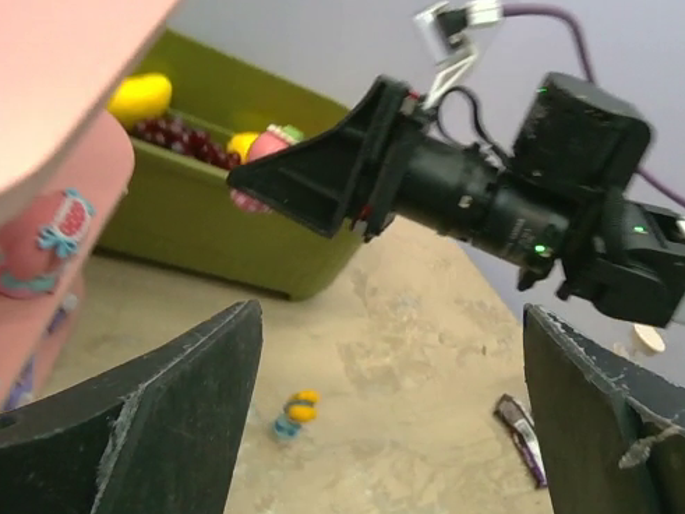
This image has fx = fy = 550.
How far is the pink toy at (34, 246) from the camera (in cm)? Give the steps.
Physical size: about 6.4 cm
Opposite edges: (6, 294), (69, 189)
Apparent size = sqrt((69 - 6)^2 + (294 - 189)^2) = 122 px
Distance = focal length * physical size / apparent size = 550 * 6.4 / 122 = 28.9 cm
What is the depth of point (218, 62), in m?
0.713
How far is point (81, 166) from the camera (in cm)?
38.6
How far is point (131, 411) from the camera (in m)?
0.078
